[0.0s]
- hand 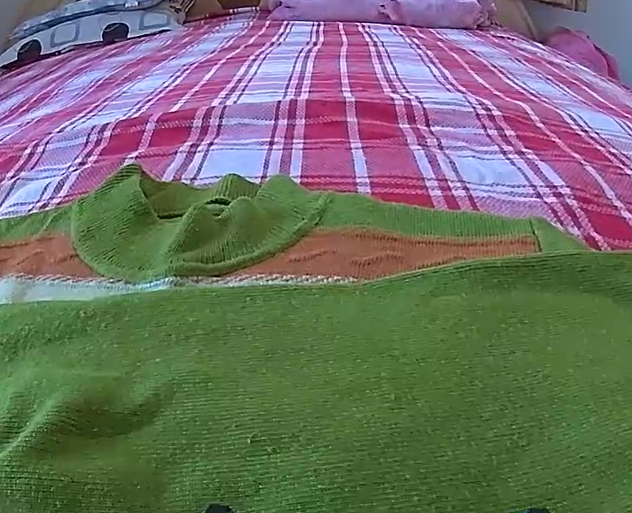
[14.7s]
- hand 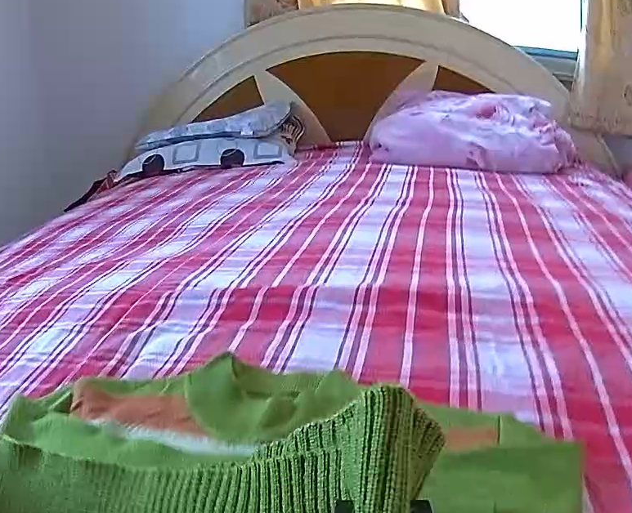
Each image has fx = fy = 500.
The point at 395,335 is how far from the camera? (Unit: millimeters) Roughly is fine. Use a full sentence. The distance from the camera to the point at 395,335 is 472 millimetres.
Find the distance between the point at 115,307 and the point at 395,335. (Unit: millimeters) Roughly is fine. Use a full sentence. The Euclidean distance from the point at 115,307 to the point at 395,335 measures 351 millimetres.
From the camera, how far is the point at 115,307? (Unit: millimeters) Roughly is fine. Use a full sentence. The distance from the camera to the point at 115,307 is 594 millimetres.
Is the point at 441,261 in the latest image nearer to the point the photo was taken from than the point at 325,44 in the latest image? yep
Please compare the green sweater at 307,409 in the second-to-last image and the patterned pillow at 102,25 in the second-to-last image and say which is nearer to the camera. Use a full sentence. Of the two, the green sweater at 307,409 in the second-to-last image and the patterned pillow at 102,25 in the second-to-last image, the one nearest the camera is the green sweater.
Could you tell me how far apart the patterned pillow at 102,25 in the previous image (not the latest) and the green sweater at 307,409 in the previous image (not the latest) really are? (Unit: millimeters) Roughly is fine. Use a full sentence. The green sweater at 307,409 in the previous image (not the latest) lies at a distance from the patterned pillow at 102,25 in the previous image (not the latest) of about 1502 millimetres.
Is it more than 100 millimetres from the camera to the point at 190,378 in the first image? yep
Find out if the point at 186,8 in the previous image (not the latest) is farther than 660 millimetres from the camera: yep
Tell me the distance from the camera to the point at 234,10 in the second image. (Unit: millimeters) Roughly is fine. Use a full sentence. The point at 234,10 in the second image sits 1837 millimetres from the camera.
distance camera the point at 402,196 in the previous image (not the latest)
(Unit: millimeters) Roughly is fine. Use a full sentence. The point at 402,196 in the previous image (not the latest) sits 285 millimetres from the camera.
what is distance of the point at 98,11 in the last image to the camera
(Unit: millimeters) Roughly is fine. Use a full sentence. The z-distance from the camera to the point at 98,11 in the last image is 1933 millimetres.
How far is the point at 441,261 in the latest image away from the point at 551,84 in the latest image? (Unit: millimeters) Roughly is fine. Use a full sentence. The Euclidean distance from the point at 441,261 in the latest image to the point at 551,84 in the latest image measures 1296 millimetres.
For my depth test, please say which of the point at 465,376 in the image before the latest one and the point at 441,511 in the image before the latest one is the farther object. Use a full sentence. Comparing how far the point at 465,376 in the image before the latest one and the point at 441,511 in the image before the latest one are from the camera, the farther is the point at 465,376 in the image before the latest one.
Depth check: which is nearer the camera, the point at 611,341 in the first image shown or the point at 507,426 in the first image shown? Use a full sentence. The point at 611,341 in the first image shown and the point at 507,426 in the first image shown differ in depth, and the closer of them is the point at 507,426 in the first image shown.
